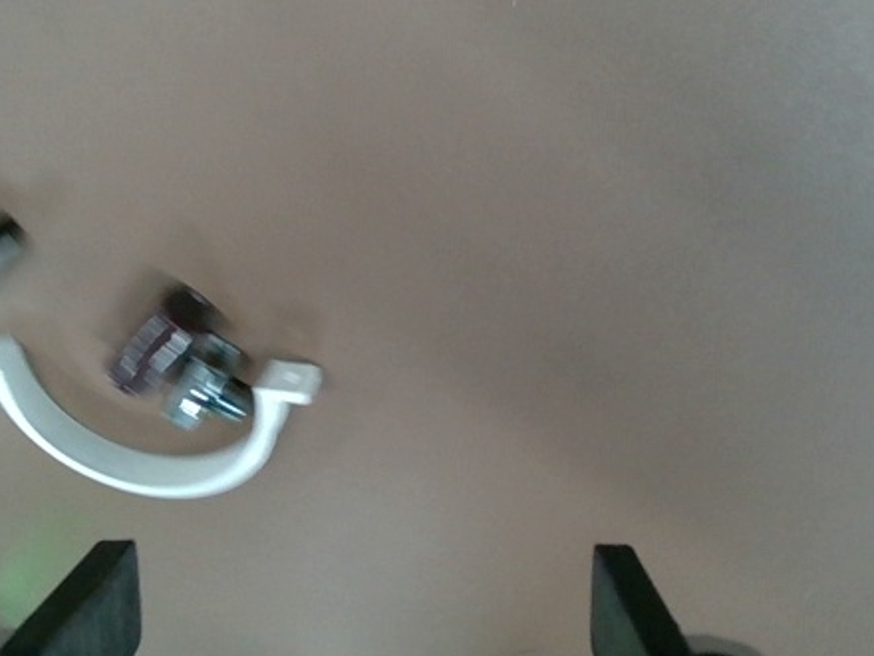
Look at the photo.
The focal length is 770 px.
Relative to where the hand is now, is the clip at (149, 474) left or right? Tell me briefly.
Answer:
I'd say left.
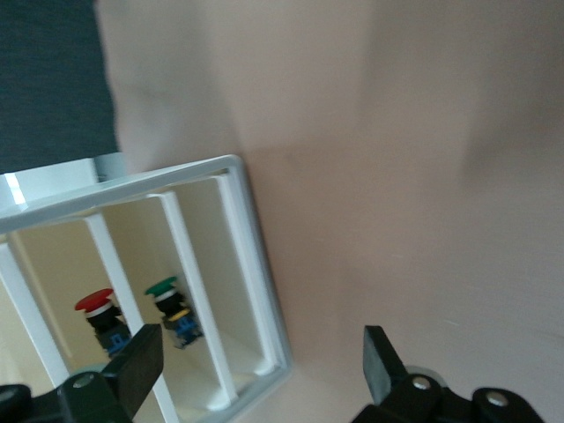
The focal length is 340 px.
Relative to where the hand is now, is the green-capped button at (171, 310) left or right? Tell me briefly.
Answer:
I'd say left.
